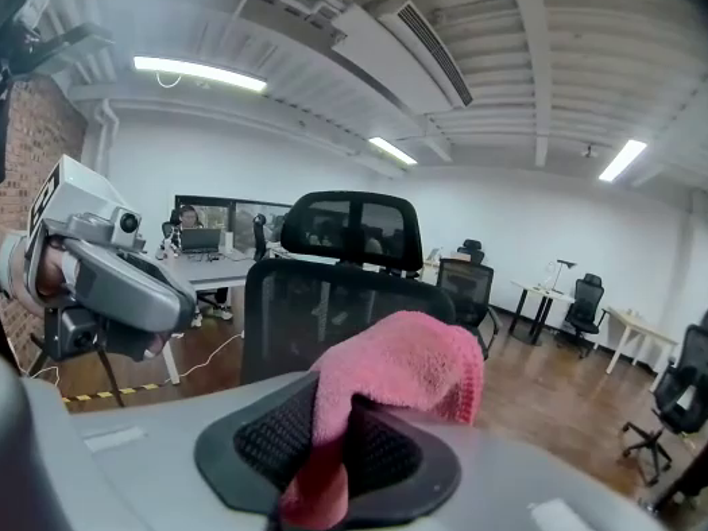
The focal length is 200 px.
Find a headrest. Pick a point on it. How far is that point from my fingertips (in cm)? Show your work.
Where the fingertips would meet: at (319, 373), depth ≈ 10.7 cm
Headrest: at (341, 225), depth ≈ 45.7 cm
Ahead = object depth - fingertip depth = 45.7 - 10.7 = 35.0 cm
Right of the fingertips ≈ 3.0 cm
Down from the fingertips ≈ -17.2 cm
Straight-line distance = √(ahead² + right² + down²) = √(35.0² + 3.0² + (-17.2)²) = 39.1 cm
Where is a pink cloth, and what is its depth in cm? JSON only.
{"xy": [417, 361], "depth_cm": 9.4}
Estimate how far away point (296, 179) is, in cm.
344.3
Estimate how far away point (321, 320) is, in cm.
46.1
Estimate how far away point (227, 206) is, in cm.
288.7
